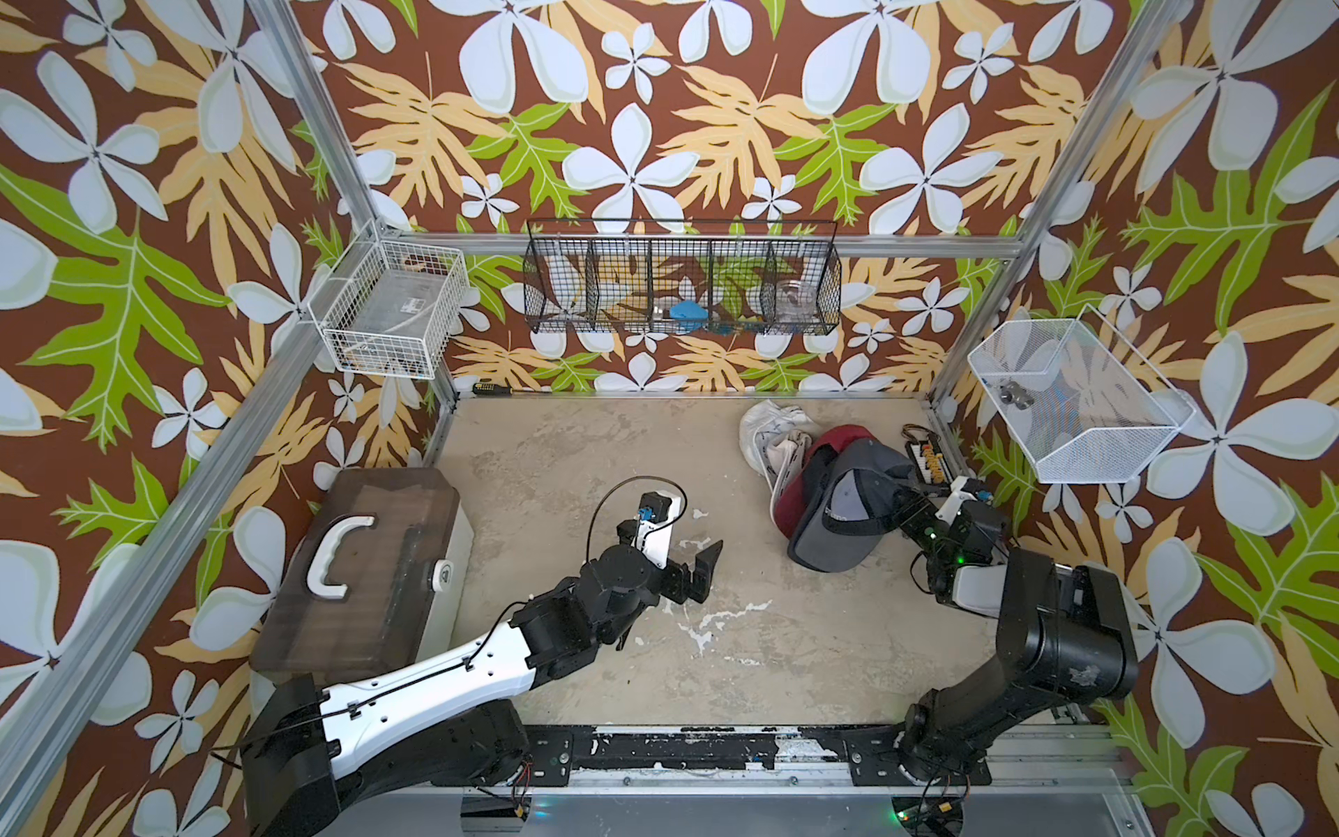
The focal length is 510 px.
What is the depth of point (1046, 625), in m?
0.480
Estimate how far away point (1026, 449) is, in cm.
74.1
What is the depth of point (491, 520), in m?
1.020
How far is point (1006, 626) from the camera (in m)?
0.516
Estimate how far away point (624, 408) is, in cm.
121.2
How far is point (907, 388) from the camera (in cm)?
127.4
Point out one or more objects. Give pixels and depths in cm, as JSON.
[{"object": "white baseball cap", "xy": [772, 434], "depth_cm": 113.7}, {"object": "blue object in basket", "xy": [687, 313], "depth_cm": 96.7}, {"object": "maroon baseball cap", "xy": [794, 494], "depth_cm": 94.2}, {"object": "black wire basket", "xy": [623, 275], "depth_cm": 98.9}, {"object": "white mesh basket", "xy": [1079, 402], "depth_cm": 83.3}, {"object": "small dark object in basket", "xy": [1011, 391], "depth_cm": 86.5}]
